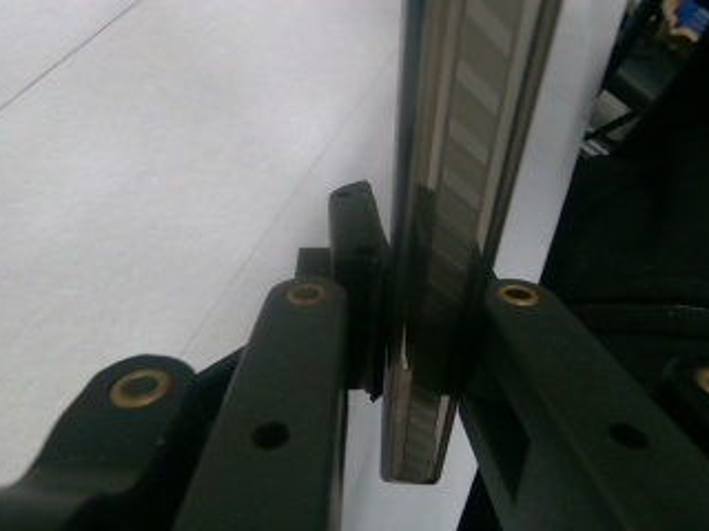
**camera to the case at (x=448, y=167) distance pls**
I'd estimate 6.2 centimetres.

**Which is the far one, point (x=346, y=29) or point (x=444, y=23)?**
It would be point (x=346, y=29).

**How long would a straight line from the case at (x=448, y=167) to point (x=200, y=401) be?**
Close to 4.6 centimetres.

